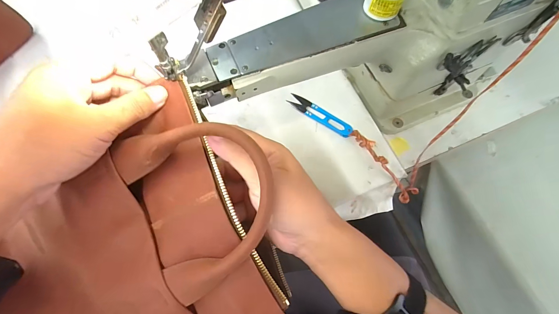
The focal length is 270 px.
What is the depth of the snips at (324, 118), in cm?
38.3
